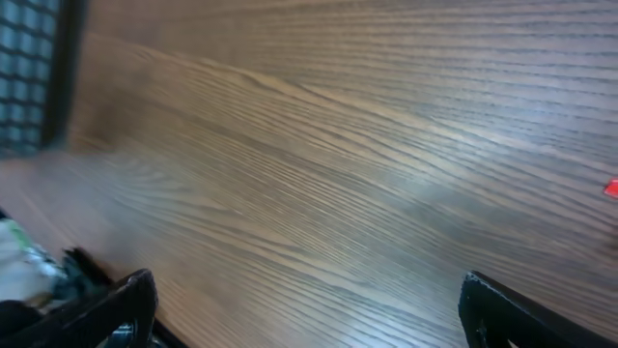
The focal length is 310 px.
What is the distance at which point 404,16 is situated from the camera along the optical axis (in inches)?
10.97

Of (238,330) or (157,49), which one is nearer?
(238,330)

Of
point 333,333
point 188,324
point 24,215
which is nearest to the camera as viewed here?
point 333,333

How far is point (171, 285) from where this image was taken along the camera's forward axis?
432 millimetres

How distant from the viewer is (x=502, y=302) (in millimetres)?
75

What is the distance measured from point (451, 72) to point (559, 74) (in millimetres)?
73

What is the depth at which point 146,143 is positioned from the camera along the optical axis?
0.45 m

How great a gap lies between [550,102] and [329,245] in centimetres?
21.8

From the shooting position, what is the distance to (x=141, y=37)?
1.498 ft

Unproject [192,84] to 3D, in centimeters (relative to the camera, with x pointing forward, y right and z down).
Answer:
(40.6, -14.8, -11.4)

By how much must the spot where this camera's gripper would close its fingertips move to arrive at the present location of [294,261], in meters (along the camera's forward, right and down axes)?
(0.241, -0.013, 0.060)

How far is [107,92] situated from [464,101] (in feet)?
1.69

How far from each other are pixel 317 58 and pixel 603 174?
0.25m

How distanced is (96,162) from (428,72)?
523mm

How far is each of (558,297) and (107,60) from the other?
63.3 centimetres

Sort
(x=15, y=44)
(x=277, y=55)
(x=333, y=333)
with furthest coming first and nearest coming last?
(x=15, y=44) → (x=277, y=55) → (x=333, y=333)

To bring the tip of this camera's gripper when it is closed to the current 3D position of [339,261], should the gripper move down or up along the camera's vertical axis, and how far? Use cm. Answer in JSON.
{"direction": "down", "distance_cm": 5.3}

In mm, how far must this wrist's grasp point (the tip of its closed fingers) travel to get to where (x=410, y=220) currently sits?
206

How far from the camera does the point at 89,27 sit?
523 mm

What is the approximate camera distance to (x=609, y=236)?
21.4 centimetres

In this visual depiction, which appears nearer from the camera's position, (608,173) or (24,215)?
(608,173)

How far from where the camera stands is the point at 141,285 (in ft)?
0.28

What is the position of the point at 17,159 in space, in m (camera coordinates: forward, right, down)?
(0.661, -0.614, -0.027)

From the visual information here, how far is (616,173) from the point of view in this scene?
213mm

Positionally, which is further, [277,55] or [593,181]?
[277,55]

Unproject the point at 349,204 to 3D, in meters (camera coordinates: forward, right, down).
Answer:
(0.306, 0.042, 0.031)

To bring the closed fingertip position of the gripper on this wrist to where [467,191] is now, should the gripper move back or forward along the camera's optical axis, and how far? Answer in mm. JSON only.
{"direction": "forward", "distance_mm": 162}
